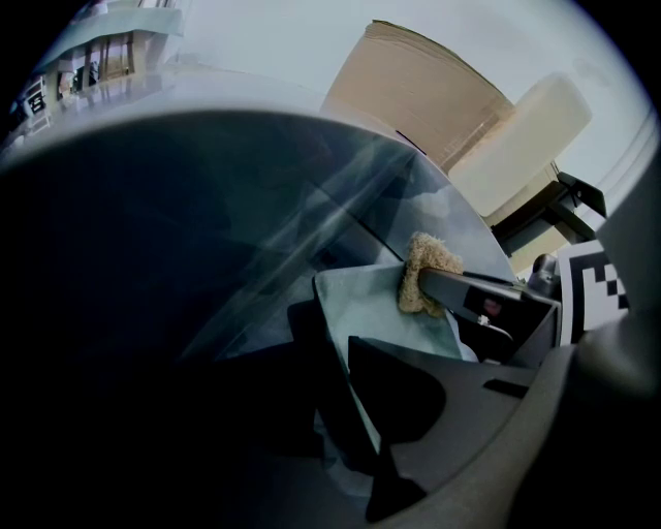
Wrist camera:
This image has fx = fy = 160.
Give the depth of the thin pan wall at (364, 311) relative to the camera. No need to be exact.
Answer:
16 cm or so.
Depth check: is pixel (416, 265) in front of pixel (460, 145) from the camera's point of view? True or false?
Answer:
true
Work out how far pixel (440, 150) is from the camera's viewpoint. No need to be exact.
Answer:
That's 22 cm.
